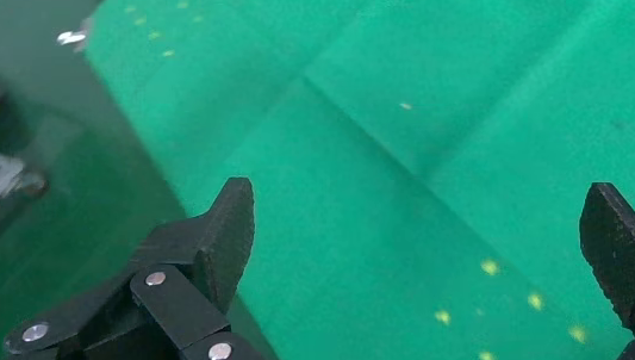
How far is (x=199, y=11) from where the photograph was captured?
953 millimetres

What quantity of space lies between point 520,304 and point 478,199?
0.391ft

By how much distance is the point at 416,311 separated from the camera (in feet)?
1.835

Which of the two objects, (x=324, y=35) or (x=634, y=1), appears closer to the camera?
(x=634, y=1)

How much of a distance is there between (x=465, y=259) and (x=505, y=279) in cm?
4.9

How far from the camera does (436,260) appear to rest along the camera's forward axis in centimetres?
56.3

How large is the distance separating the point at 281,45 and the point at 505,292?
498 millimetres

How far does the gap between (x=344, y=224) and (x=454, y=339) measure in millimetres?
194

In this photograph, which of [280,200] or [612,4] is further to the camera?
[280,200]

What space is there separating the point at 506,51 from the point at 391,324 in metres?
0.339

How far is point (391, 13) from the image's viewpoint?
69.6cm

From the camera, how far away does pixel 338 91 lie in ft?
2.337

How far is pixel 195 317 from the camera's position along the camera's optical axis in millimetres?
94

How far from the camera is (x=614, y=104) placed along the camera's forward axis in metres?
0.495

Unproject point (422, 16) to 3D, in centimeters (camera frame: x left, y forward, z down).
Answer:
(-13.8, 66.4, -21.5)

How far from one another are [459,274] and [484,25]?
300 millimetres

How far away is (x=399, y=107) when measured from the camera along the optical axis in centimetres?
64.6

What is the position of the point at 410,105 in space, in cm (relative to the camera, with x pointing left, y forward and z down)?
(-11.7, 63.7, -9.3)

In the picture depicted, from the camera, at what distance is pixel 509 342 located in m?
0.495

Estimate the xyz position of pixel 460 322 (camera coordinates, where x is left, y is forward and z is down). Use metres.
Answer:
(-0.149, 0.530, 0.149)
